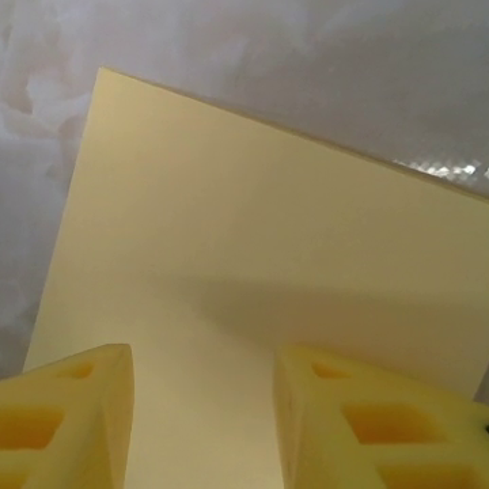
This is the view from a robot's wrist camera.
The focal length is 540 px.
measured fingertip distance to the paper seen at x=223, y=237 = 3 cm
